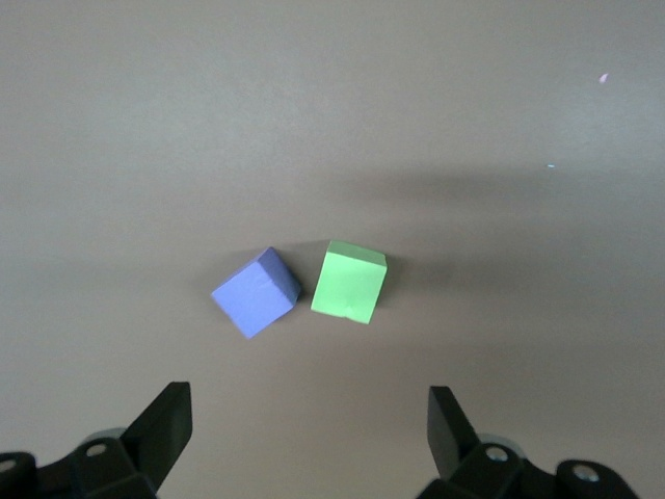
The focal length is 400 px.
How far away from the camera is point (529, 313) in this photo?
44.6 centimetres

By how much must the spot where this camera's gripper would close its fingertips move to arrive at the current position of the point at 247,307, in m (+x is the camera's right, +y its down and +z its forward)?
(-0.076, -0.010, 0.232)

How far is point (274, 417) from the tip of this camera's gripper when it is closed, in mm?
364

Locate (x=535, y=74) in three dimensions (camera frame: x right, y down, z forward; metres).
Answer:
(0.194, -0.174, 0.388)

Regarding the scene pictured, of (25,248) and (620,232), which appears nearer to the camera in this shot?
(620,232)

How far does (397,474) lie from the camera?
50.6cm

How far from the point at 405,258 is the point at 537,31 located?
25.2 cm

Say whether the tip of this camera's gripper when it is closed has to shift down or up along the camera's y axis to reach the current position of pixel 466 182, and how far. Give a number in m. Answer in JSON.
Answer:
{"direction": "up", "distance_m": 0.136}

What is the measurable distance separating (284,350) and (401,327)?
0.456ft

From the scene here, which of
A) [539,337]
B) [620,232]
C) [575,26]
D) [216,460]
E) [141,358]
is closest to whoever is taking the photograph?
[575,26]

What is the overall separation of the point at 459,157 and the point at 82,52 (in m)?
0.40

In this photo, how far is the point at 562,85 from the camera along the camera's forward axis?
1.275 feet

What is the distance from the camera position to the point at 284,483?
0.52m

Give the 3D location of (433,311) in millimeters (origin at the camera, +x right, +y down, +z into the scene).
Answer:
(110, 64, 451)

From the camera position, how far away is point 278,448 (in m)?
0.51

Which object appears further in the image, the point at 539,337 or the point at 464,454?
the point at 539,337

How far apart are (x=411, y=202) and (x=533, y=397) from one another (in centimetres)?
27.5

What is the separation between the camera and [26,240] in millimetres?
451

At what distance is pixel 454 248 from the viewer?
433mm

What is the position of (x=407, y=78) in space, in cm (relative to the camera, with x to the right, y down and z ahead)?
(7.1, -17.2, 39.4)

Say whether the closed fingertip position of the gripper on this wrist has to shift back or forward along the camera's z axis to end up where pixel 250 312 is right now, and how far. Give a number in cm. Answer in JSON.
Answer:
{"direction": "forward", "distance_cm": 23.3}

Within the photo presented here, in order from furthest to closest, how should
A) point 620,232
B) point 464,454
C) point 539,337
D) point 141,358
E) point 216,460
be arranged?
point 216,460
point 141,358
point 539,337
point 620,232
point 464,454

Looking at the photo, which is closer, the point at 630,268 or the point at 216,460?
the point at 630,268

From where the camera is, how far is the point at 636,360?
45.3cm

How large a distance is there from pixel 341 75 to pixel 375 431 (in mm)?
409

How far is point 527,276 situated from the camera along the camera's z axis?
436 mm

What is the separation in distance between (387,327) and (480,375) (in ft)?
0.41
